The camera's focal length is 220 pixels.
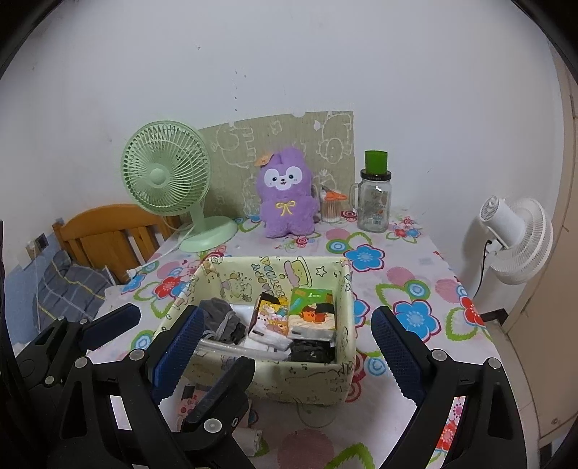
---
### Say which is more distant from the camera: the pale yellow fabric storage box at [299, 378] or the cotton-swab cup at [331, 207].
cotton-swab cup

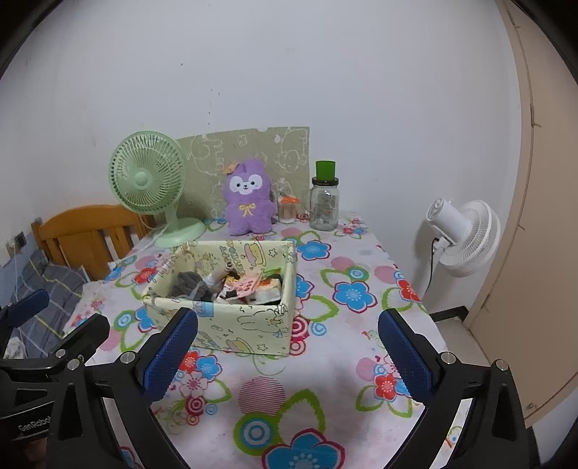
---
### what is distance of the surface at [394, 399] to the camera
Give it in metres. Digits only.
0.203

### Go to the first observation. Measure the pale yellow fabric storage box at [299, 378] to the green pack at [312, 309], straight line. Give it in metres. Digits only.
0.102

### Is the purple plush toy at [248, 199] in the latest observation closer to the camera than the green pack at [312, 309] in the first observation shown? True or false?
false

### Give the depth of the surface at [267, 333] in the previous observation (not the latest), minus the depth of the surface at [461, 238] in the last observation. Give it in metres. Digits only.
-0.329

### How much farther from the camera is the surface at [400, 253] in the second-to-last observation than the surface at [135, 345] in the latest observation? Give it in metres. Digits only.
0.143

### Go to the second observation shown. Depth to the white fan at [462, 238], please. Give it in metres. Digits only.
0.563

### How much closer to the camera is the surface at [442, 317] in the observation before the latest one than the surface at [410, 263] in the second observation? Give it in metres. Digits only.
0.579

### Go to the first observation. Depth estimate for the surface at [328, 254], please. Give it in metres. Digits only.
0.445

